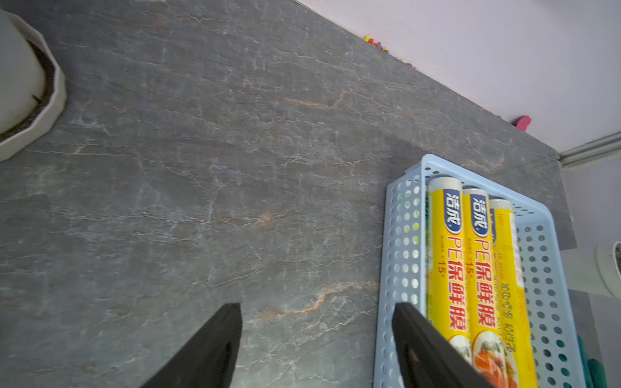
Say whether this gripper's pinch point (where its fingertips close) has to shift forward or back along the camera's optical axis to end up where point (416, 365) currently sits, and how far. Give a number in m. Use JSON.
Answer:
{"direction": "back", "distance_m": 0.018}

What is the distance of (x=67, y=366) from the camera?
0.589 ft

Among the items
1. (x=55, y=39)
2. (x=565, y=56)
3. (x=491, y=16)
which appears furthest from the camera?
(x=565, y=56)

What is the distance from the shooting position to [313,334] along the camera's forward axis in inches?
9.84

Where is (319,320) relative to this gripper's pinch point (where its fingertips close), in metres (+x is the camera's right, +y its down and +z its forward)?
(0.009, 0.092, 0.160)

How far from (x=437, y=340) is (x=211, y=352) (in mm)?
77

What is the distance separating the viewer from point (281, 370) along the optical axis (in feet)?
0.755

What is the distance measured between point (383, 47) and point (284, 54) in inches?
9.17

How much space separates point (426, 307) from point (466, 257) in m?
0.081

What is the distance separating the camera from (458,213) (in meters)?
0.267

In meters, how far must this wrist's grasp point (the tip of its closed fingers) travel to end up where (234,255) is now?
0.173

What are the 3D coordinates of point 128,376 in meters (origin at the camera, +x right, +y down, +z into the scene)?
(-0.161, 0.152, 0.191)

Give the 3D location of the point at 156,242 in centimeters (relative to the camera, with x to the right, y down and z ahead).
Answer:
(-15.9, 4.9, 22.3)

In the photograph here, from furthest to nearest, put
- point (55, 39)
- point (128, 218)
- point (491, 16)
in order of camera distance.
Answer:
point (491, 16), point (55, 39), point (128, 218)

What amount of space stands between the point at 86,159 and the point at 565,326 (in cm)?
60.3

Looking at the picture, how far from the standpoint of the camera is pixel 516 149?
503mm

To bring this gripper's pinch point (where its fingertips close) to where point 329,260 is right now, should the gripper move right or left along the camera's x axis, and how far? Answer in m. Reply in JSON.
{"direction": "right", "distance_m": 0.023}

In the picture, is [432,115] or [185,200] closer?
[185,200]

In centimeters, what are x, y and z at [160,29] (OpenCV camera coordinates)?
(-19.8, -19.8, 28.5)

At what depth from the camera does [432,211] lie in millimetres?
281

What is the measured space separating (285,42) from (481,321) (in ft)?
1.444

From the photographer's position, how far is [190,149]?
10.16 inches

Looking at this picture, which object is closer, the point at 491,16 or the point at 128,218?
the point at 128,218

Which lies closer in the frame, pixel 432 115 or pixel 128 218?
pixel 128 218

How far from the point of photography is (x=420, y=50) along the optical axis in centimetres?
44.8

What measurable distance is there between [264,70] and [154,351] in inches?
13.34

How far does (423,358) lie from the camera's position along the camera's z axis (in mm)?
74
